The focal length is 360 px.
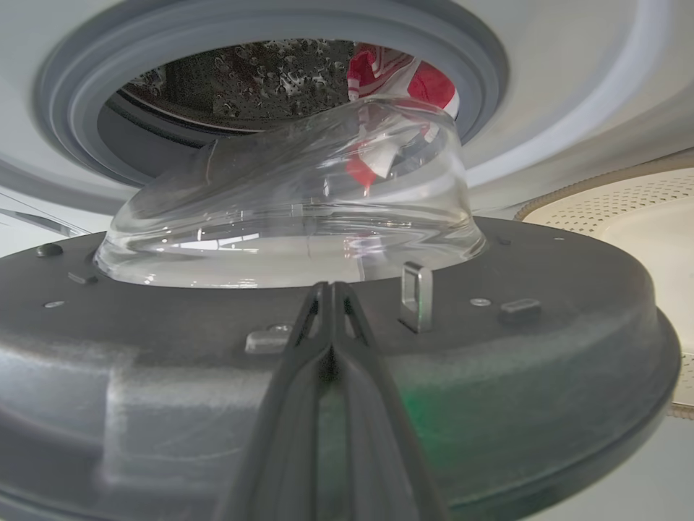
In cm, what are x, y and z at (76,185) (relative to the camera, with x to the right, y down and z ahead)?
(-22.0, -6.2, 27.2)

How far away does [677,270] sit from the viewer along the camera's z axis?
1.346 ft

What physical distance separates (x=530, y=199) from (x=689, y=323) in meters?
0.22

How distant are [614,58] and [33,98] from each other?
29.6 cm

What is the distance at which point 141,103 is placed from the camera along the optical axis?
27.8 centimetres

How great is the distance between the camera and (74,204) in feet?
0.93

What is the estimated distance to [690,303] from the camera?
396 mm

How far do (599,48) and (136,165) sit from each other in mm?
297

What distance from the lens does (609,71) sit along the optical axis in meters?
0.20

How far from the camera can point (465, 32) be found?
173 mm

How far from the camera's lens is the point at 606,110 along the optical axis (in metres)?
0.24

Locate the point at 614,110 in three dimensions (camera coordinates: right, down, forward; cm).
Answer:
(16.6, -9.3, 23.5)

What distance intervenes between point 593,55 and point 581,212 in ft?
0.78

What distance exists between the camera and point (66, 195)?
0.28m

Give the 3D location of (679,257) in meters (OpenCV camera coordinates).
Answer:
(0.366, -0.003, 0.408)

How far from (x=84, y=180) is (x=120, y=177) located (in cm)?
2.8

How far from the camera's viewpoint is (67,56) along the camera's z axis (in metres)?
0.15
